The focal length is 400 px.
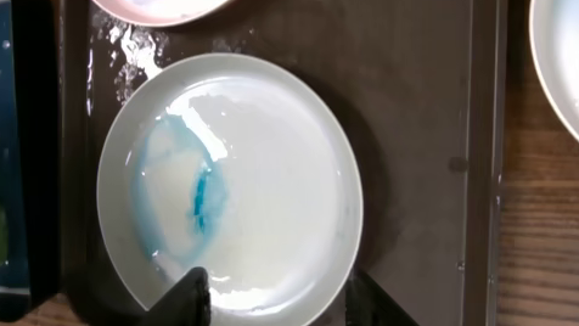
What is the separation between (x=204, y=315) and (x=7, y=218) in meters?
0.321

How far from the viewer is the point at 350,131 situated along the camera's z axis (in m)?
0.241

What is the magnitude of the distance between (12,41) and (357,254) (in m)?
0.282

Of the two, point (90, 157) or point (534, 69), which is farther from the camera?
point (90, 157)

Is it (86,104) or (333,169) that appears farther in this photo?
(86,104)

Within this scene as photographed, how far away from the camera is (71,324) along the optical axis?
0.319 metres

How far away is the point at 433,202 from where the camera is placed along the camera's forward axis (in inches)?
9.00

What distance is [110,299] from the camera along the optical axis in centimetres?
30.4

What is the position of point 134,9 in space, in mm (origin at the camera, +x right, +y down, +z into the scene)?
(-110, -109, 270)

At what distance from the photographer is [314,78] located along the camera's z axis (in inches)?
9.67

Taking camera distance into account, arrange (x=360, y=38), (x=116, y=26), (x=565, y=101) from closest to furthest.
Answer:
1. (x=565, y=101)
2. (x=360, y=38)
3. (x=116, y=26)

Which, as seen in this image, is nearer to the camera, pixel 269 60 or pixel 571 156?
pixel 571 156

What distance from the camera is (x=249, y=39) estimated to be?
0.258 meters

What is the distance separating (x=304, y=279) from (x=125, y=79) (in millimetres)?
192

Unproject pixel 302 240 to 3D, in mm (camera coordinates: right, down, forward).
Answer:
(8, 48, 251)

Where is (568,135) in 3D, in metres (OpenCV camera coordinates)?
(0.145, -0.014, 0.207)

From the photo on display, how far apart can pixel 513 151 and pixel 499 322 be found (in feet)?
0.308

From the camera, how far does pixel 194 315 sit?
79 millimetres

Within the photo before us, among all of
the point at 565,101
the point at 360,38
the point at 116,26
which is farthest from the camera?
the point at 116,26

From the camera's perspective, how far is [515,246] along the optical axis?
21.8 cm

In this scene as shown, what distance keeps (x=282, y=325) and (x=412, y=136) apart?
13.9 centimetres

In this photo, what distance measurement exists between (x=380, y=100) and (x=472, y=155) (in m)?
0.059

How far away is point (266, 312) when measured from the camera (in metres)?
0.259
